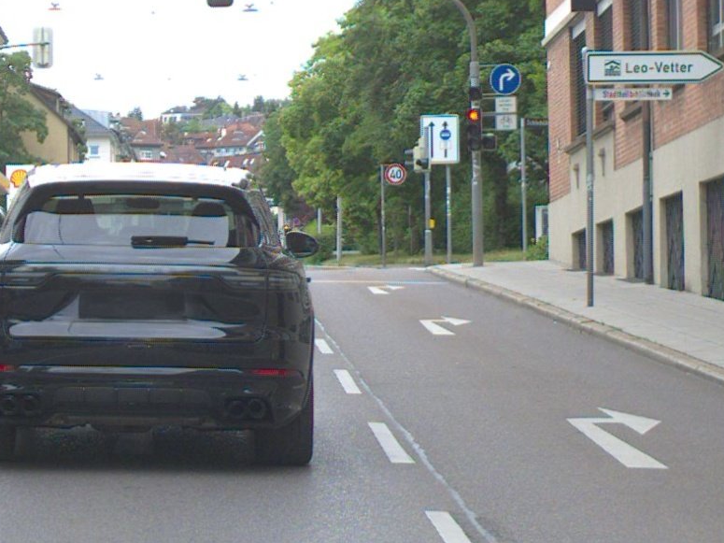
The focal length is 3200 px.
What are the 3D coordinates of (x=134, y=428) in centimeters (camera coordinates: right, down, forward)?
(-119, 81, 1674)

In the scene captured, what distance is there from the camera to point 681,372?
28797 millimetres

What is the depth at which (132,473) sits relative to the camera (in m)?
17.5

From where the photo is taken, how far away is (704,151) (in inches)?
1765

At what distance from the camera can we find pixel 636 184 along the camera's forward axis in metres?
52.8

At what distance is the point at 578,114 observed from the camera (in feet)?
223

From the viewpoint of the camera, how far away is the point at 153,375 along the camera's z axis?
54.4 ft

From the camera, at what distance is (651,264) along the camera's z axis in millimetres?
50409

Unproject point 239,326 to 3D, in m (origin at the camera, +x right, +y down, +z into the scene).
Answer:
(-0.63, 0.28, 16.54)

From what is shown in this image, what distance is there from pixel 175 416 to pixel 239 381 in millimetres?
406

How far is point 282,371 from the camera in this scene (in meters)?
16.6

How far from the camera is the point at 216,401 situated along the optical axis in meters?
16.6

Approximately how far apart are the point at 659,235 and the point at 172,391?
34.2 meters

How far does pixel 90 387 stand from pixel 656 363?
14587mm

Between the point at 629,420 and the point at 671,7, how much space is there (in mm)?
25274

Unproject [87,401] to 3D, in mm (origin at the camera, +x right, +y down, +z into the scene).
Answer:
(-1423, 668, 16596)
